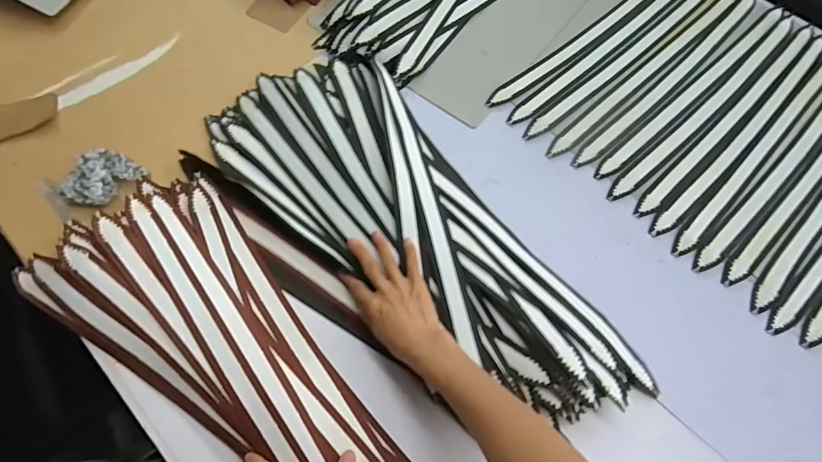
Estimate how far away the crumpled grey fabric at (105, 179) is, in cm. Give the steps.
Edge pixels: (65, 200), (126, 156)
Physical size ≈ 10.5 cm
Size in pixels = √((126 − 65)² + (200 − 156)²) = 75 px
Focal length ≈ 430 px
Depth = focal length × physical size ÷ size in pixels = 430 × 10.5 ÷ 75 = 60.2 cm
